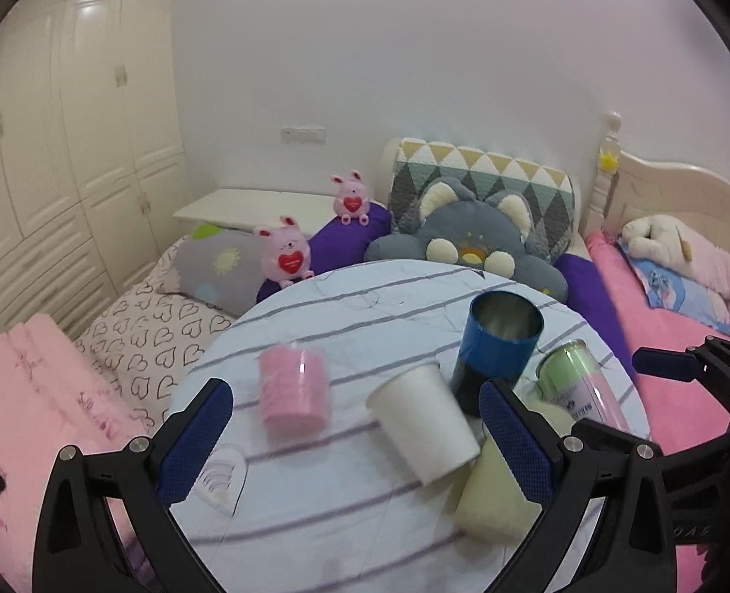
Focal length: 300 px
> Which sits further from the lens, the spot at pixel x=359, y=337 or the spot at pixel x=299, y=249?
the spot at pixel x=299, y=249
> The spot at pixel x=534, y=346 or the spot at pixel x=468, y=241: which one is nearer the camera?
the spot at pixel x=534, y=346
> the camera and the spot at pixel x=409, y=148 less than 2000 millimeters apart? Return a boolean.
true
